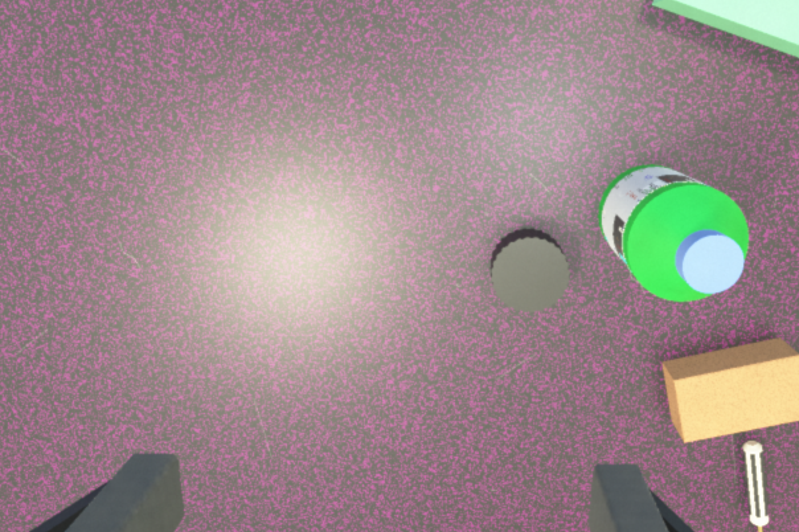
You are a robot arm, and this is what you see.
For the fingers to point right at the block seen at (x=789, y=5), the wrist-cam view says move up.
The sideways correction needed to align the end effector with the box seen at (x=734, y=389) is 20 centimeters to the right.
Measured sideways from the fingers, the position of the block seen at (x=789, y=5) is 20 centimeters to the right.
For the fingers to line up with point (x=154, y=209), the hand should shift 21 centimeters to the left.
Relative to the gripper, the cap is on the right.
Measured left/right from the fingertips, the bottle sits 12 centimeters to the right.
